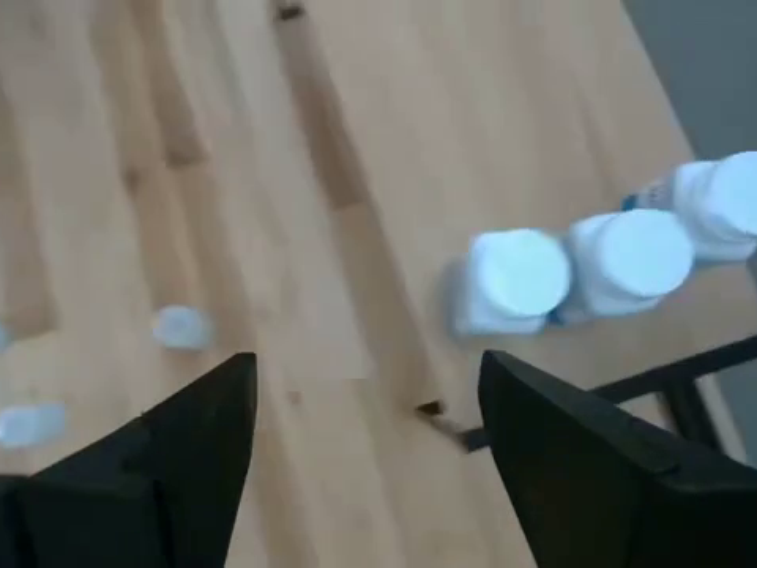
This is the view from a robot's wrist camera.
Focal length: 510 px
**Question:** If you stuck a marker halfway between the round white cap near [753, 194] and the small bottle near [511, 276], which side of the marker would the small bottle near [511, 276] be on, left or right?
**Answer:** left

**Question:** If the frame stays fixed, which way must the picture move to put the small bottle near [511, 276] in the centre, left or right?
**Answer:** left

